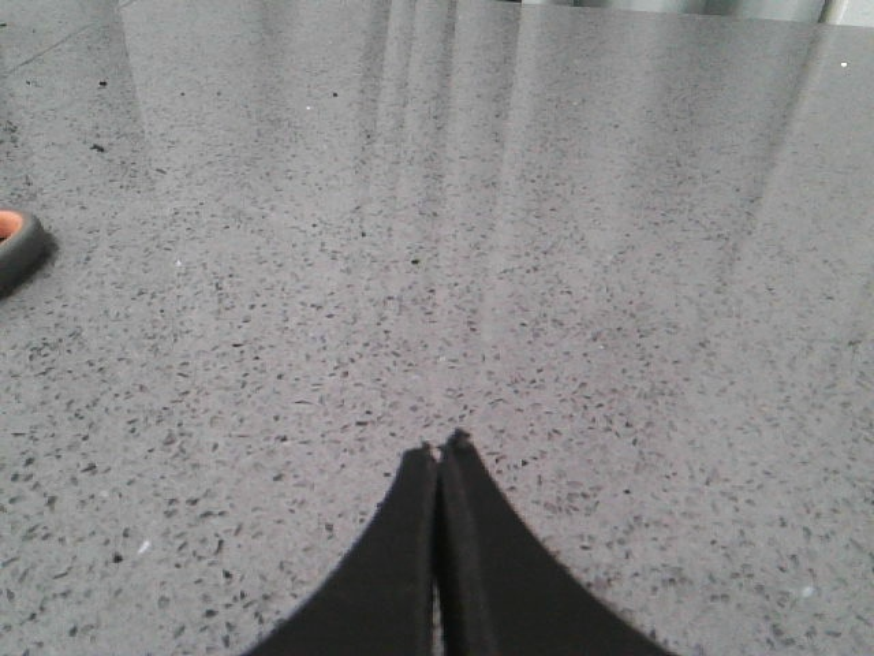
Quick sanity check: is the scissors located at (19,246) closer than 300 millimetres to the end effector tips? Answer yes or no. Yes.
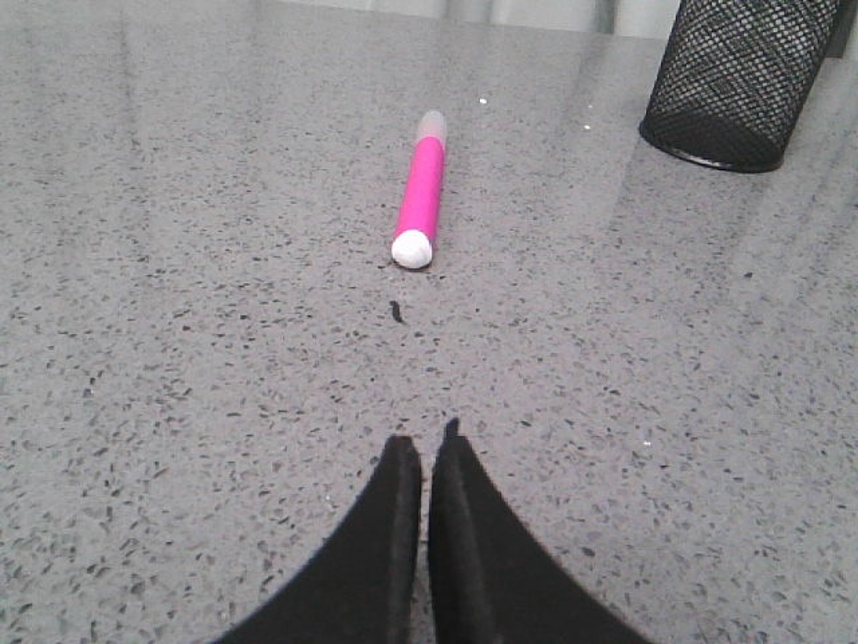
Quick sanity check: is the bin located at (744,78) closer than 600 millimetres to the end effector tips? Answer yes or no. Yes.
